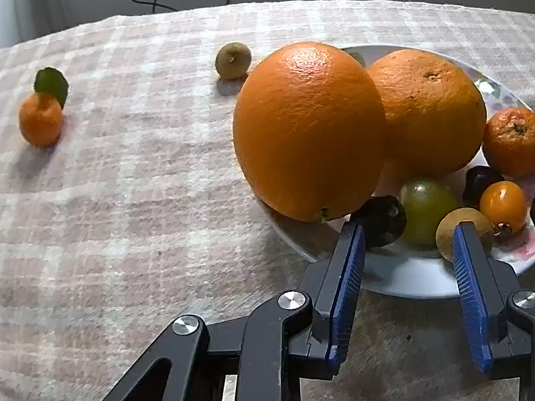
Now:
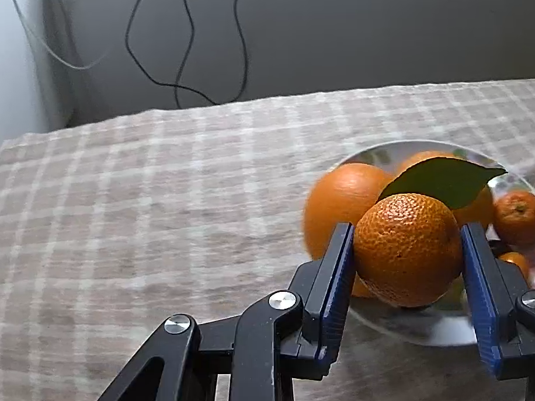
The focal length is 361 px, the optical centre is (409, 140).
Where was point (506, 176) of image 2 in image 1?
[503, 94]
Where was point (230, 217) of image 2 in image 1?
[172, 122]
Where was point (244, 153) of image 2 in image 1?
[201, 56]
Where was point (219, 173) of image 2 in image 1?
[171, 75]
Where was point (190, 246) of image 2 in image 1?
[121, 154]
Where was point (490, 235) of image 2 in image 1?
[478, 161]
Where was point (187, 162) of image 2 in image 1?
[139, 65]
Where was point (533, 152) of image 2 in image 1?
[533, 82]
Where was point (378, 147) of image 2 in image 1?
[350, 48]
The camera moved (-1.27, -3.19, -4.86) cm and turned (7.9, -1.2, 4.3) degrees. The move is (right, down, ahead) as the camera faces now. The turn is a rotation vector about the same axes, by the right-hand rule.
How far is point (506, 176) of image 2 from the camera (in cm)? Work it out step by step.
Match in image 1: (503, 94)
Lens distortion: small
Corrected for the turn = (503, 94) rotated by (-7.9, 1.2, -4.3) degrees = (508, 137)
Shift in y = 137 - 176 = -39 px
Pixels from centre = 137 - 140 = -3 px
Depth = (focal length · move down - pixels from centre · move ahead) / shift = (361 · (-3.19) - (-3) · (-4.86)) / (-39) = (-1151.59 - 14.58) / (-39) = -1166.17 / (-39) = 29.9 cm
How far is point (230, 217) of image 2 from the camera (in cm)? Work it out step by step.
Match in image 1: (172, 122)
Lens distortion: too large to triangulate
Depth ≈ 24.9 cm
